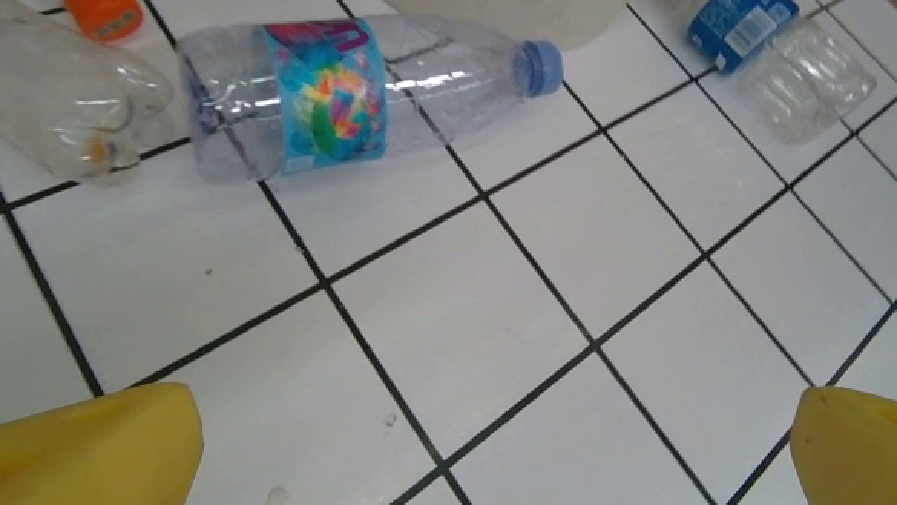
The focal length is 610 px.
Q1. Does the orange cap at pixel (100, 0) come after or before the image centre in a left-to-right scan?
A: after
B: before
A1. B

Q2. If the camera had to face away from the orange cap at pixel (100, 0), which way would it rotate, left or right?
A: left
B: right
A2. B

